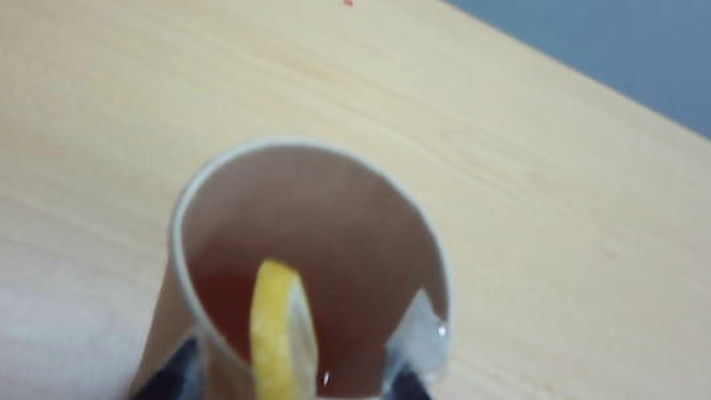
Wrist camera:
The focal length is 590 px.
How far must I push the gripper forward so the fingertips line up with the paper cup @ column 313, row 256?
8.3 centimetres
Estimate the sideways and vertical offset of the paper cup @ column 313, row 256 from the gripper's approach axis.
Left by 0.3 centimetres / down by 5.1 centimetres
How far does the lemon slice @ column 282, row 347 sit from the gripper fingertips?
0.3 centimetres
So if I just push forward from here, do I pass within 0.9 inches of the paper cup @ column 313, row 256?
No
